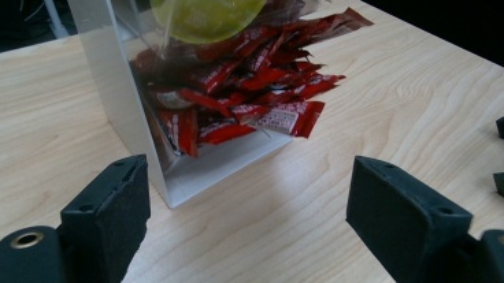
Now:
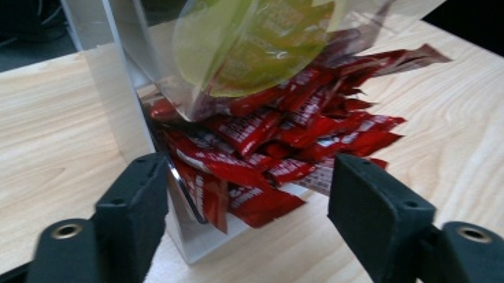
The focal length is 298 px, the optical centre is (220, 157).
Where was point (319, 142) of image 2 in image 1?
[273, 91]
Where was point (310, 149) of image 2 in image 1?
[265, 95]
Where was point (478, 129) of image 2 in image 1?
[424, 100]
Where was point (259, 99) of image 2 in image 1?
[219, 47]
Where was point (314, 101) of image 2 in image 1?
[264, 53]
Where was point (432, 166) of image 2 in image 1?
[382, 130]
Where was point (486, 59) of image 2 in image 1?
[436, 44]
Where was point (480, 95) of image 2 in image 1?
[428, 73]
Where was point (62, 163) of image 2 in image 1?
[55, 131]
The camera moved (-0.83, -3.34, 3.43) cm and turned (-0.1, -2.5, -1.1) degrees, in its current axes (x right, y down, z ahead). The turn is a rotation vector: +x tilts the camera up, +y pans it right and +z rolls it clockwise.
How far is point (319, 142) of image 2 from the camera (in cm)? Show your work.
Match in image 1: (273, 91)
Lens distortion: small
Without the rotation = (273, 91) rotated by (0.1, 2.5, 1.1) degrees = (288, 91)
Disparity in y = 91 − 142 = -51 px
Pixels from centre = 91 − 157 = -66 px
Depth = (focal length × move down − pixels from centre × move ahead) / disparity = (298 × (-3.34) − (-66) × 3.43) / (-51) = (-995.32 − (-226.38)) / (-51) = -768.94 / (-51) = 15.1 cm
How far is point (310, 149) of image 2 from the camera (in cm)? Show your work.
Match in image 1: (265, 95)
Lens distortion: small
Without the rotation = (265, 95) rotated by (0.1, 2.5, 1.1) degrees = (280, 95)
Disparity in y = 95 − 149 = -54 px
Pixels from centre = 95 − 157 = -62 px
Depth = (focal length × move down − pixels from centre × move ahead) / disparity = (298 × (-3.34) − (-62) × 3.43) / (-54) = (-995.32 − (-212.66)) / (-54) = -782.66 / (-54) = 14.5 cm
